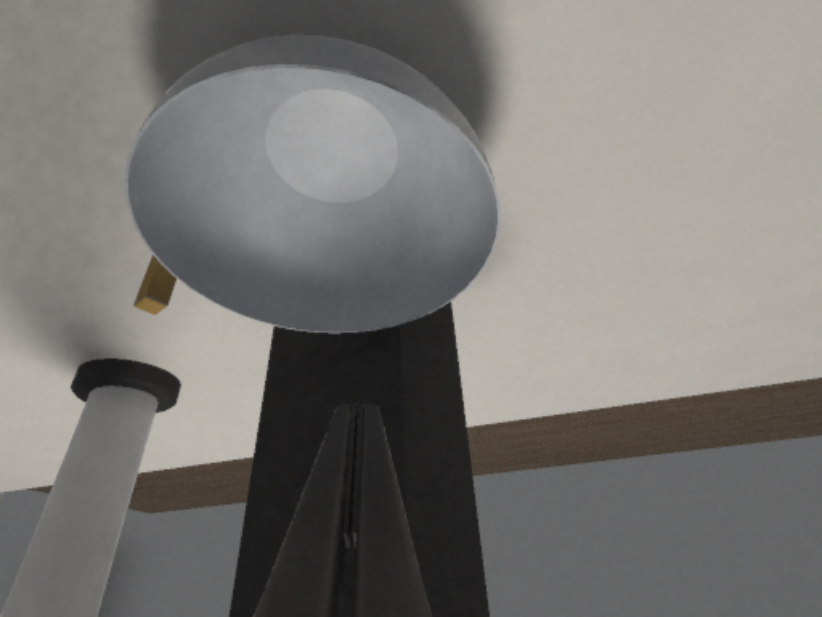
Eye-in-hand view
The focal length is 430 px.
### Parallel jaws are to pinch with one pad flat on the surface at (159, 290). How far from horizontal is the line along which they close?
around 0°

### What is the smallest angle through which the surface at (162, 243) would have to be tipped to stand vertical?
around 3°

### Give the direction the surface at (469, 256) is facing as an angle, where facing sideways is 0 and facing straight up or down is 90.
around 7°

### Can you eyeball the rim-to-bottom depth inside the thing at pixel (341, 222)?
around 0.063 meters

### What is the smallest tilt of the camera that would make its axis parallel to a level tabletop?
around 34°

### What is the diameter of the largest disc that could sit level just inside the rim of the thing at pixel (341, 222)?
around 0.150 meters

